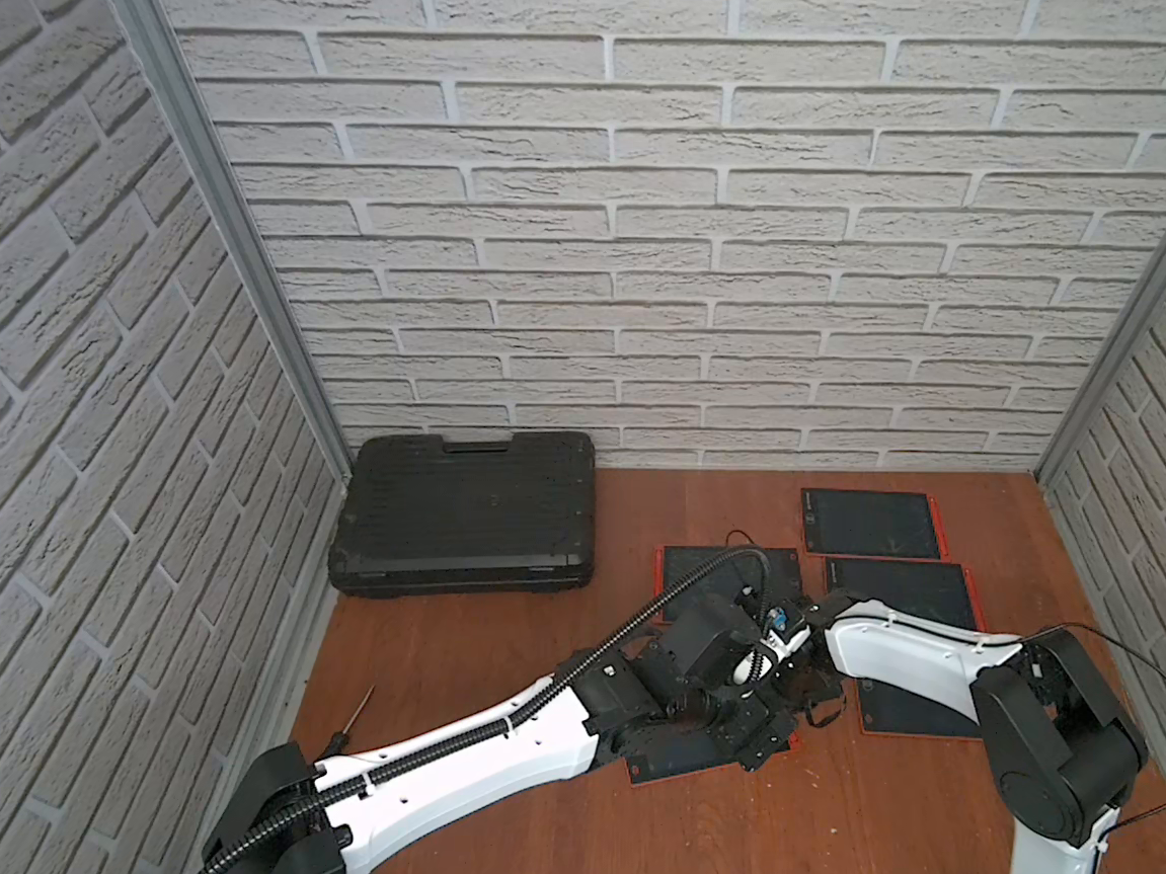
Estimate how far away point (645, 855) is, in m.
0.850
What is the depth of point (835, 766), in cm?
91.6
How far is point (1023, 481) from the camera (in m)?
1.237
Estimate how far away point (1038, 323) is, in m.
1.055
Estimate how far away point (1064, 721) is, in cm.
55.1
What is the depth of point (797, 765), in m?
0.916
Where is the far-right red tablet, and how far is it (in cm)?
(873, 523), 116.1 cm
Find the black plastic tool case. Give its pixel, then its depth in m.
(418, 513), 1.069 m
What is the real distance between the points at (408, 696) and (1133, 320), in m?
1.111
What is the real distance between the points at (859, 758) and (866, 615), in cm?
32.5
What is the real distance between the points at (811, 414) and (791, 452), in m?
0.084
